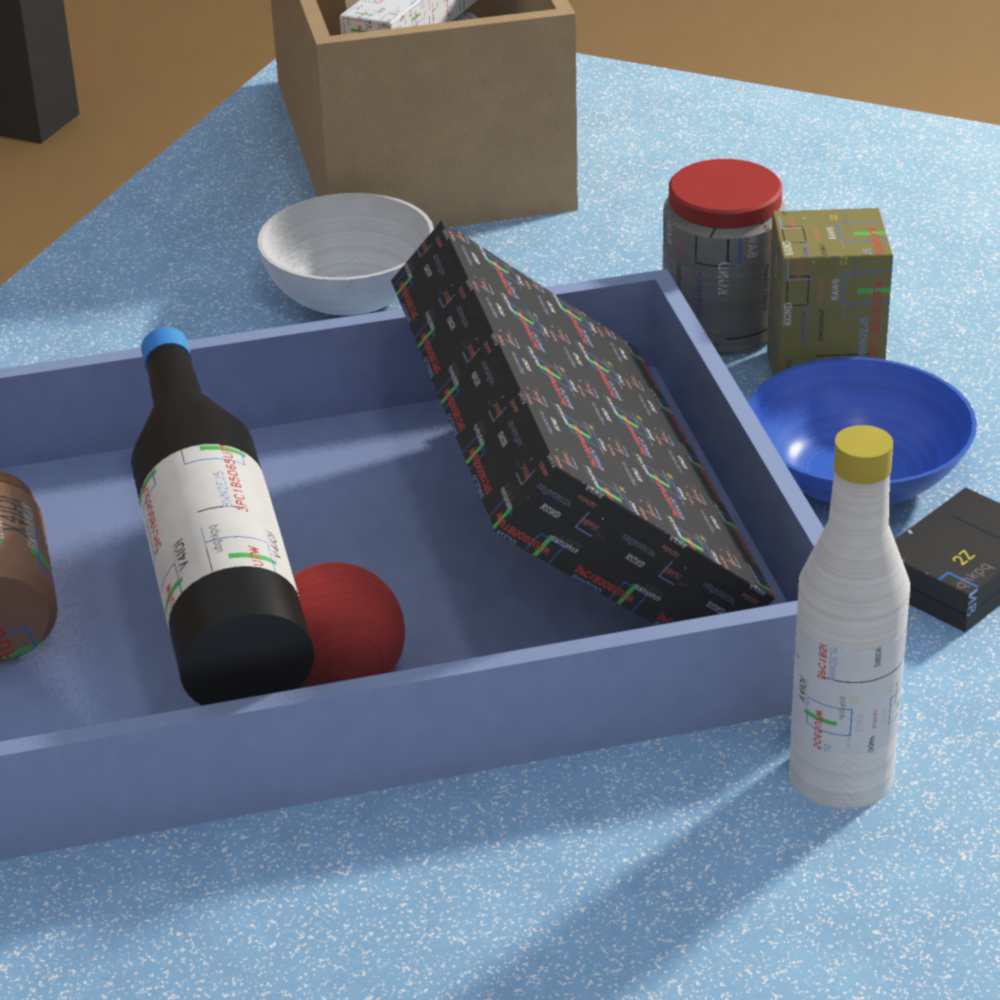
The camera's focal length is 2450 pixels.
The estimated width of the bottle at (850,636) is 0.06 m.
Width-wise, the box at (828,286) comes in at 0.09 m.
